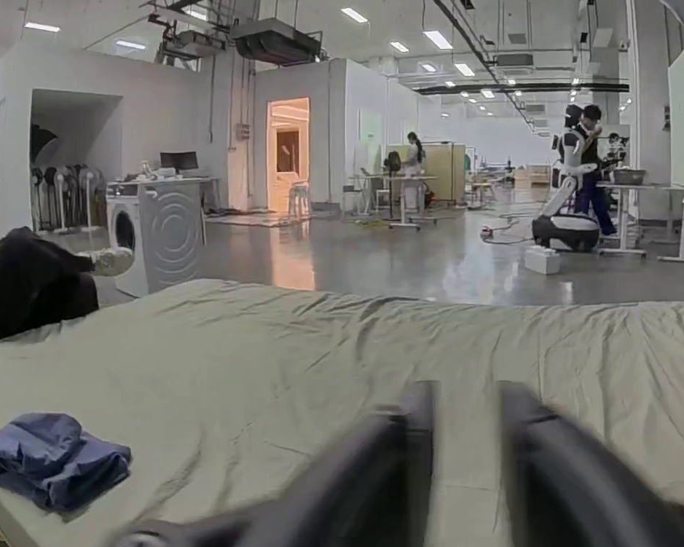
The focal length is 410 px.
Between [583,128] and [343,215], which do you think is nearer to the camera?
[583,128]

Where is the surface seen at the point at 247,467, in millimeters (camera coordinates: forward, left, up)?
(575, 153, -283)

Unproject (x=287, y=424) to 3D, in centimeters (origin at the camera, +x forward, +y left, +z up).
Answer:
(68.5, 10.2, -25.4)

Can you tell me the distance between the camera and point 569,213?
3883 mm

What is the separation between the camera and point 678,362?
0.646m

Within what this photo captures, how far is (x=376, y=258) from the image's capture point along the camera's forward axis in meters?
4.327

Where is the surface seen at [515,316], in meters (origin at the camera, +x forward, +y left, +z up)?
(1.061, -0.465, -0.127)

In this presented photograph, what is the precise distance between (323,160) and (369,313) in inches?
271.15

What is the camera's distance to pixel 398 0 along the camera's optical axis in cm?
688.7

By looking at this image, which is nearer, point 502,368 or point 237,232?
point 502,368

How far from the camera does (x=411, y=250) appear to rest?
4508mm

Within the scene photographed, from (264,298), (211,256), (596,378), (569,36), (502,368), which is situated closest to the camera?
(596,378)

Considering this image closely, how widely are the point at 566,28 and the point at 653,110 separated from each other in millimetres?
3268

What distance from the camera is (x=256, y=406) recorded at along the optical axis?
746mm

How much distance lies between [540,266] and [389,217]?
3777 millimetres

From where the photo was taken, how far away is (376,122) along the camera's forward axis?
793.6 centimetres

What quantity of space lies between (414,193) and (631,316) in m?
5.675

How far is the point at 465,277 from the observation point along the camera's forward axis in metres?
3.327

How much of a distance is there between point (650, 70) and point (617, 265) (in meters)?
3.502

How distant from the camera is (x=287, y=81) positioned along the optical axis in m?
7.817

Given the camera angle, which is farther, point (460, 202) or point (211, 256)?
point (460, 202)

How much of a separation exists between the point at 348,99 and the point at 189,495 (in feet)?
24.958

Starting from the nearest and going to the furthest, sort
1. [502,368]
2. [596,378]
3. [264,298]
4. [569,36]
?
[596,378]
[502,368]
[264,298]
[569,36]
